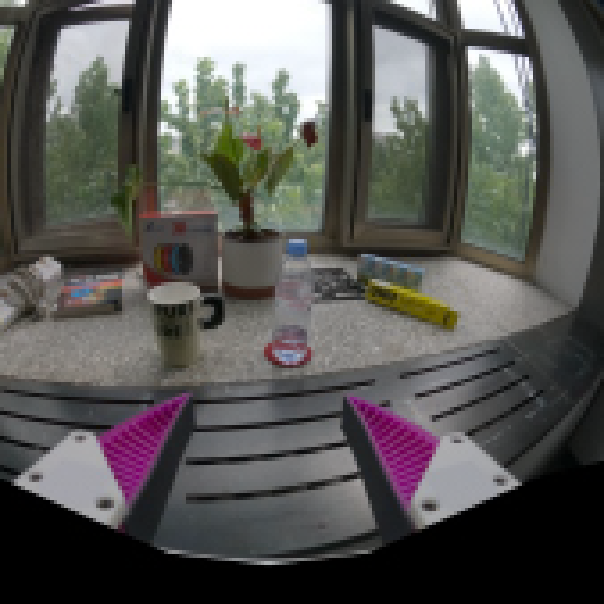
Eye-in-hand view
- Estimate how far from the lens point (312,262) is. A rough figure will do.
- 111 cm
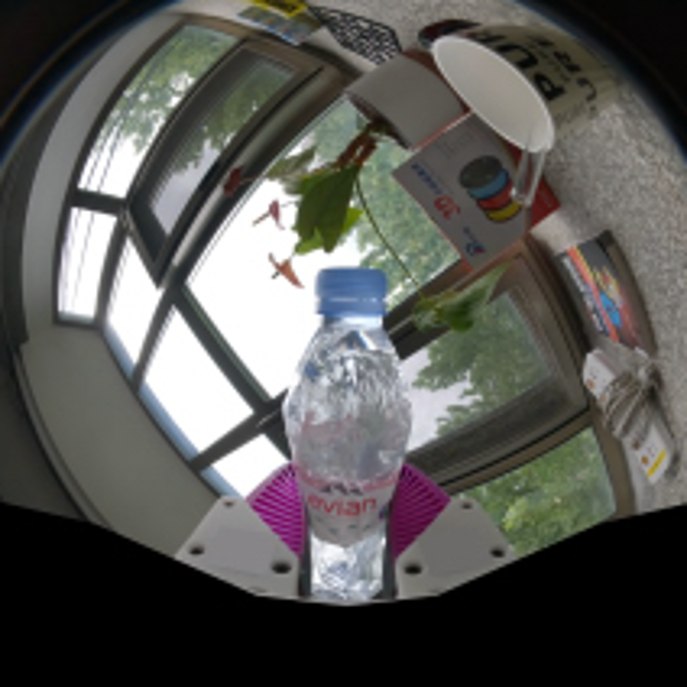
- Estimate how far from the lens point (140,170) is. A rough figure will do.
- 85 cm
